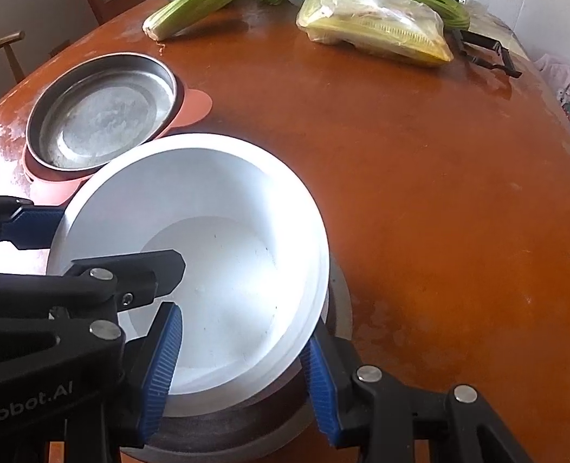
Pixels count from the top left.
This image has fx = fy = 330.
**Question:** Which is nearer to us in this shot, the point at (303, 326) or the steel pan at pixel (105, 117)? Reply in plain English.
**Answer:** Comparing how far the point at (303, 326) and the steel pan at pixel (105, 117) are from the camera, the nearer is the point at (303, 326).

**Question:** Quick one: the bowl at pixel (221, 269) nearer the lens than the grey plate at pixel (221, 448)?
**Answer:** No

**Question:** Who's closer to the camera, the point at (377, 372) or the point at (470, 268)? Reply in plain English.
**Answer:** Between the point at (377, 372) and the point at (470, 268), the one that comes first in depth is the point at (377, 372).

**Question:** What's the depth to the point at (456, 266)? Reply in plain English.
**Answer:** The distance between the lens and the point at (456, 266) is 22.3 cm.

**Question:** The point at (498, 158) or the point at (129, 201), farther from camera? Reply in plain English.
**Answer:** Depth comparison of the point at (498, 158) and the point at (129, 201): the farther is the point at (498, 158).

**Question:** What distance is the point at (151, 424) from the camera at? Reply in plain English.
**Answer:** From the viewpoint of this photo, the point at (151, 424) is 6.6 cm away.

